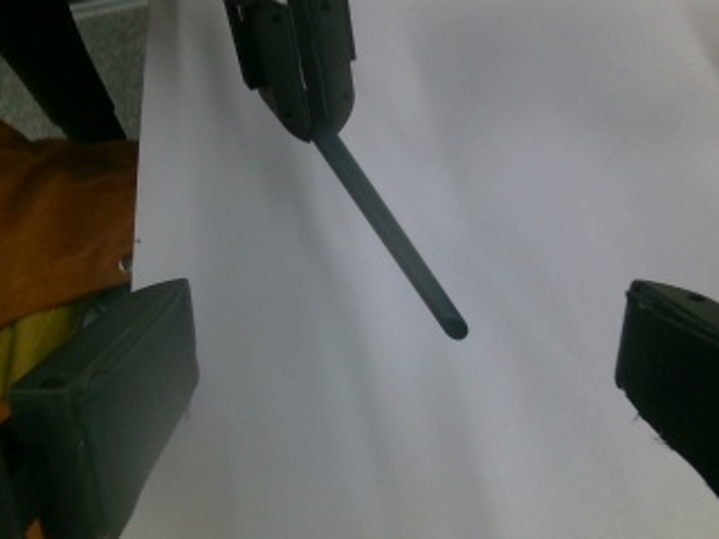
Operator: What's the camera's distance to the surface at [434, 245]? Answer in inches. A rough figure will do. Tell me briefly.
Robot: I'd say 9 in.
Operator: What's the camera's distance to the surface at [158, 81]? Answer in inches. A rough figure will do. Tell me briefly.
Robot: I'd say 10 in.
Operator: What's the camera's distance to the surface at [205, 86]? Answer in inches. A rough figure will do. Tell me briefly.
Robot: I'd say 10 in.
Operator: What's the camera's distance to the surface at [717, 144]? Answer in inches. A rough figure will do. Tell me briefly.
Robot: I'd say 9 in.
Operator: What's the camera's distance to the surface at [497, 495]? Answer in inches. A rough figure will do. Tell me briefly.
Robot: I'd say 7 in.
